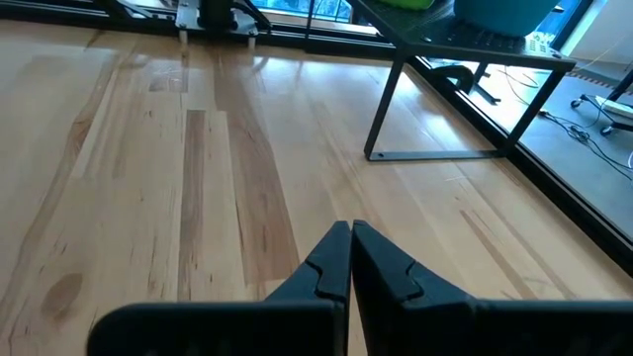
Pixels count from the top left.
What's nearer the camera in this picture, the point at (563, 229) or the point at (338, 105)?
point at (563, 229)
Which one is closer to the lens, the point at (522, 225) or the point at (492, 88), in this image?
point at (522, 225)
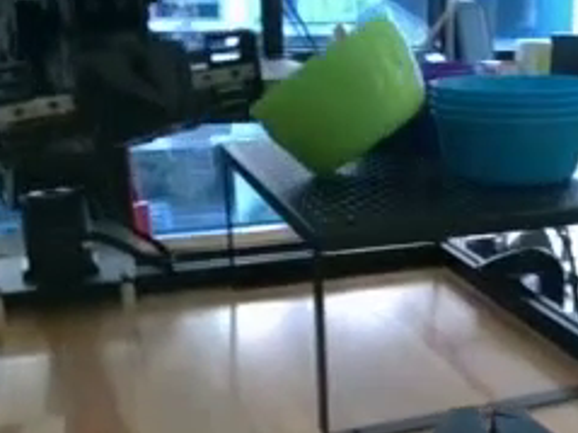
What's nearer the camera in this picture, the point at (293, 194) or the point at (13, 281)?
point at (293, 194)
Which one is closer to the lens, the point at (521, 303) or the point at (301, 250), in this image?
point at (521, 303)
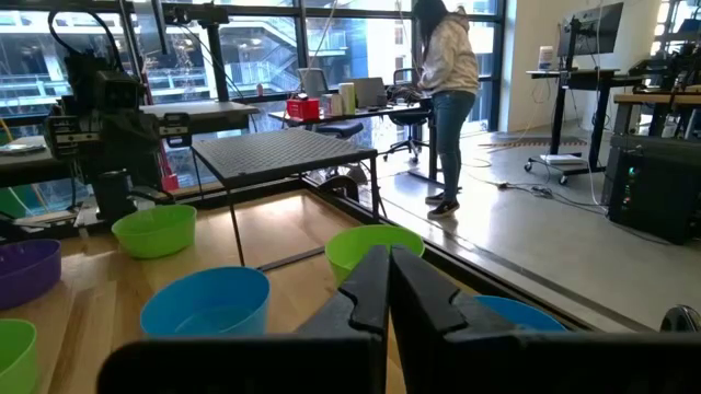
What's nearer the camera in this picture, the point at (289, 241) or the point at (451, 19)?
point at (289, 241)
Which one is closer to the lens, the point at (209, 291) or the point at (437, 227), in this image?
point at (209, 291)
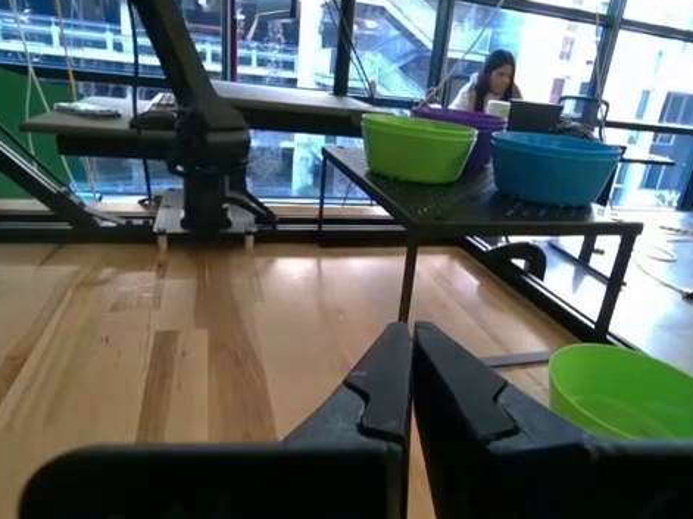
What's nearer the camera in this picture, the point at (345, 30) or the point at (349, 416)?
point at (349, 416)
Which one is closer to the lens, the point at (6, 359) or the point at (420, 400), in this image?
point at (420, 400)
